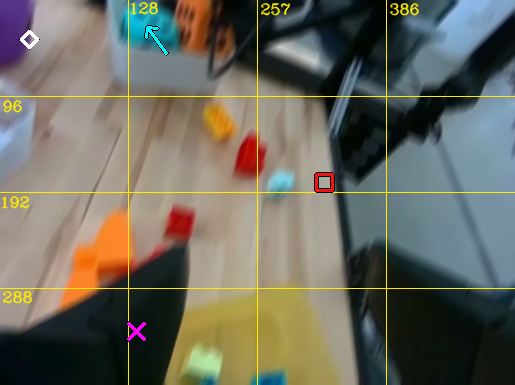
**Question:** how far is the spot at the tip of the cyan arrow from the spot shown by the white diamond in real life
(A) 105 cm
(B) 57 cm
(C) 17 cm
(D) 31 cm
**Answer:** C

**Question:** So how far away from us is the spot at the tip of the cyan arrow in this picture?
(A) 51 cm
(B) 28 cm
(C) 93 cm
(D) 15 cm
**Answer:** A

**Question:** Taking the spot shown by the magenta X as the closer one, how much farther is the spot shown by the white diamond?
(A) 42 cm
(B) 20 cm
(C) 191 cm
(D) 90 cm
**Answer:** A

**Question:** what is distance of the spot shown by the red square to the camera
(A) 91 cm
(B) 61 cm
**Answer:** B

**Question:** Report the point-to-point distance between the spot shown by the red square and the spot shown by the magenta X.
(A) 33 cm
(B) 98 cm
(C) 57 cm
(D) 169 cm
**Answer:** C

